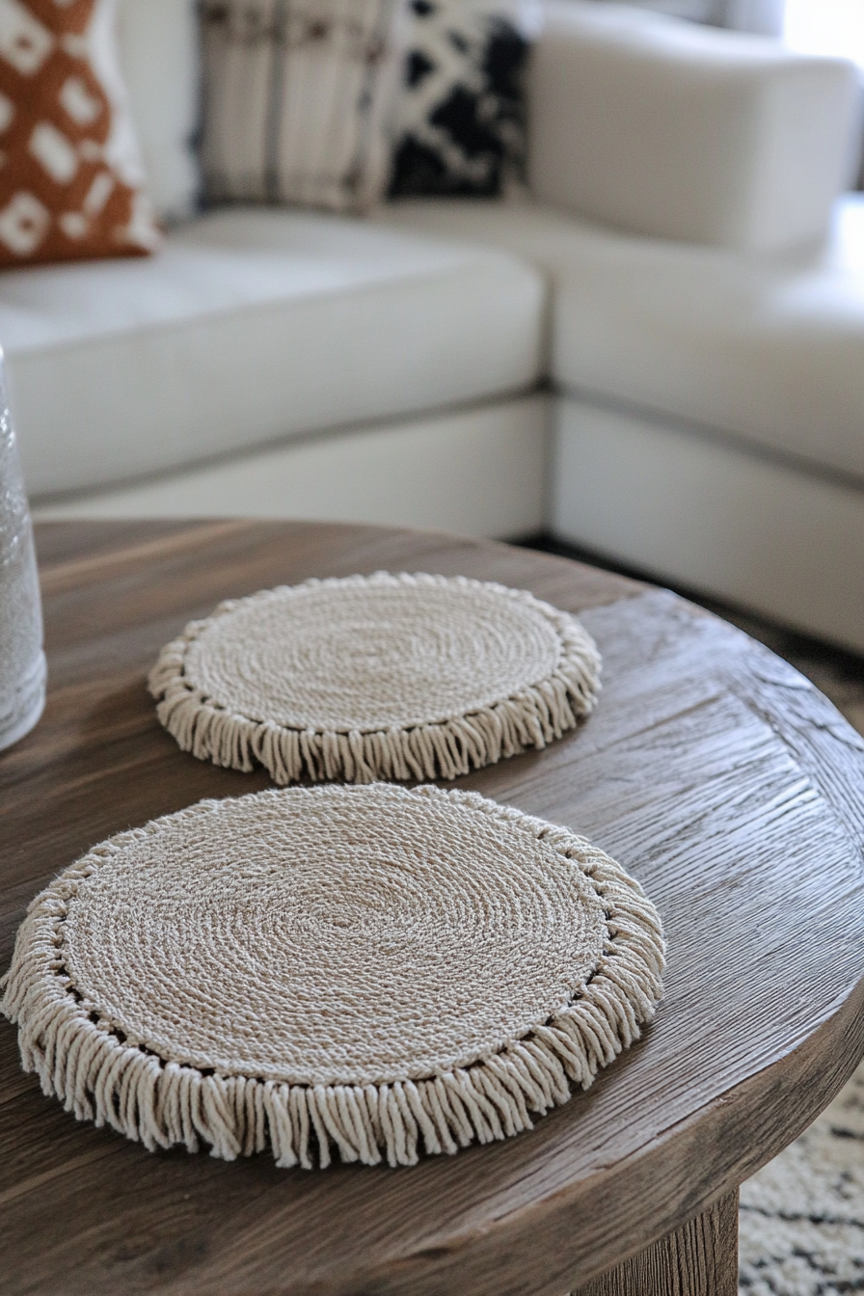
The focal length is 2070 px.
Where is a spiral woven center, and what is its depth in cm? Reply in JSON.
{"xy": [333, 936], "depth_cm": 95.8}
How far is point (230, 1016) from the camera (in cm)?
90.9
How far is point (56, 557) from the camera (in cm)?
137.5
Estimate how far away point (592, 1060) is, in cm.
89.9
